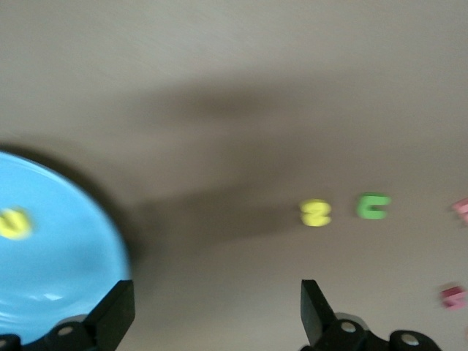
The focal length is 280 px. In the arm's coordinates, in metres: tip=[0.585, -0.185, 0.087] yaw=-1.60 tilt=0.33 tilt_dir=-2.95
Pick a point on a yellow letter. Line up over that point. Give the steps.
Yellow letter: pixel (14, 223)
Going straight down, the gripper lands at: (216, 207)
Gap right in the image ≈ -0.164 m
Gap up in the image ≈ 0.001 m
Image right, in the arm's axes = (cos(yaw), sin(yaw)) = (cos(-1.60), sin(-1.60)) = (-0.029, -1.000)
Image up, in the arm's axes = (-sin(yaw), cos(yaw)) = (1.000, -0.029)
Move = gap right × image right + gap up × image up = -0.164 × (-0.029, -1.000) + 0.001 × (1.000, -0.029) = (0.006, 0.164) m
Target = tip + move = (0.585, -0.185) + (0.006, 0.164) = (0.591, -0.021) m
Distance to move = √(0.006² + 0.164²) = 0.164 m
Already lined up (within 0.02 m)? 0.164 ≥ 0.02, so no
